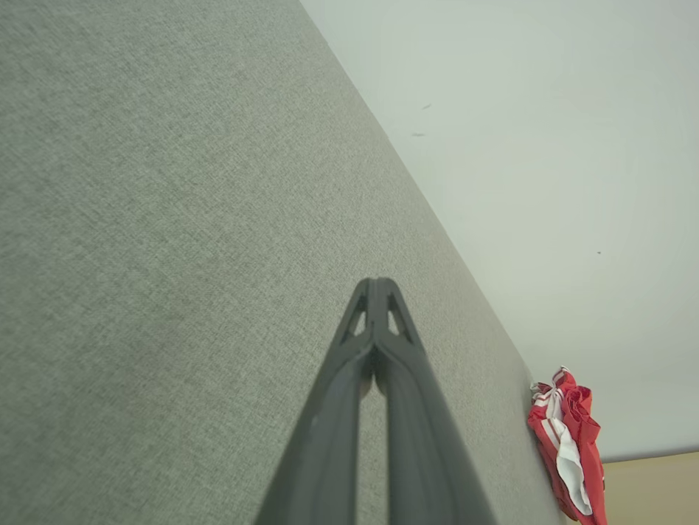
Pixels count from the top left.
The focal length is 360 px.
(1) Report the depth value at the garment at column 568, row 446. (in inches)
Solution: It's 18.0 inches away.
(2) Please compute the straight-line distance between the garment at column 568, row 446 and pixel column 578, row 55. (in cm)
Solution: Just about 53.8 centimeters.
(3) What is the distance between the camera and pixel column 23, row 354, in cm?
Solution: Roughly 11.6 centimeters from the viewpoint.
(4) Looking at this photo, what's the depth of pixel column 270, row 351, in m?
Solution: It's 0.188 meters away.
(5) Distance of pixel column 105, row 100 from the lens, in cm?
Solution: Around 16.2 centimeters.
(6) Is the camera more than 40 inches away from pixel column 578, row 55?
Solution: no
